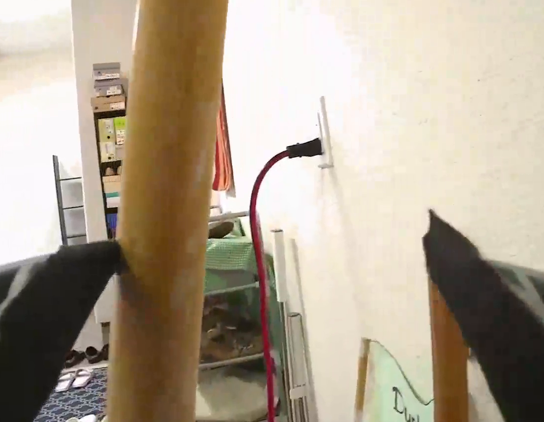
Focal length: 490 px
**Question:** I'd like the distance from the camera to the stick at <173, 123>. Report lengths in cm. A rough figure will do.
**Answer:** The stick at <173, 123> sits about 11 centimeters away.

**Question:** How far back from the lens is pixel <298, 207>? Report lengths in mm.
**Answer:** Its depth is about 1006 millimeters.

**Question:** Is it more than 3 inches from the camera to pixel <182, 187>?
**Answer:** yep

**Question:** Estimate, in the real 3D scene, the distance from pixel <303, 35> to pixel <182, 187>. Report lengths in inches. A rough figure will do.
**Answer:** About 30 inches apart.

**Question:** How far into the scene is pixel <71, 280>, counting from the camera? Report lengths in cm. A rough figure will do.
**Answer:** It's roughly 10 centimeters from the lens.

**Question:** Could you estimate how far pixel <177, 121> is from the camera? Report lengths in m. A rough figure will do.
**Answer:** Somewhere near 0.11 meters.

